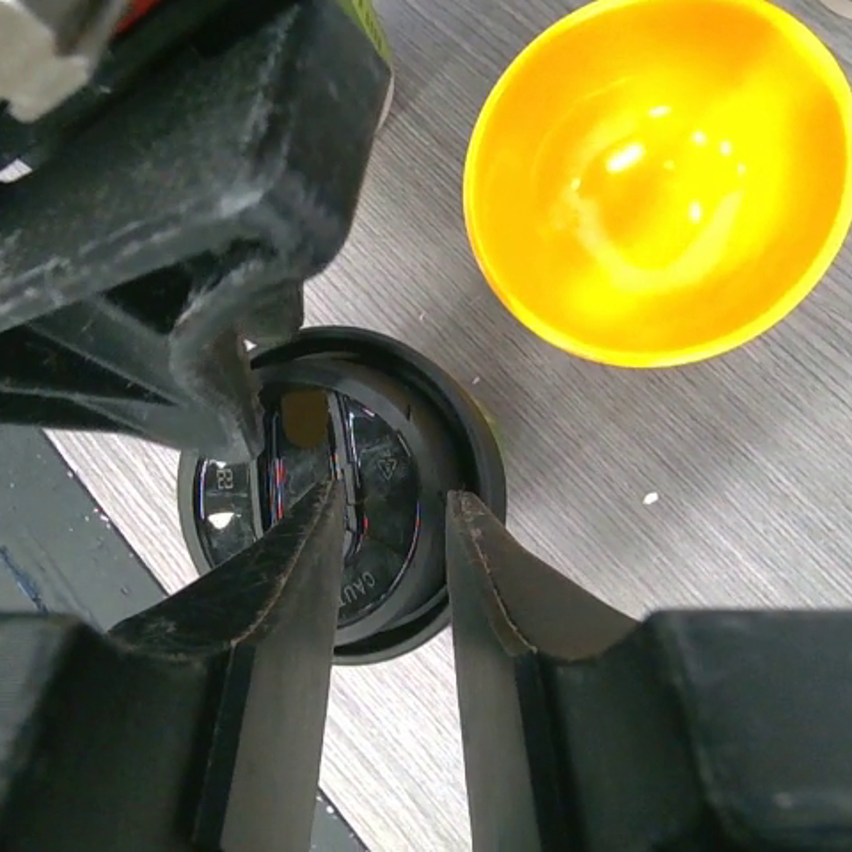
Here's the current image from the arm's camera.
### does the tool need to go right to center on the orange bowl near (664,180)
yes

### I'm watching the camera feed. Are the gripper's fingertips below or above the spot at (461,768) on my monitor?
above

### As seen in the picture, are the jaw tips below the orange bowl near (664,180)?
yes

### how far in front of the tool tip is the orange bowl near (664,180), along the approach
about 13.5 centimetres

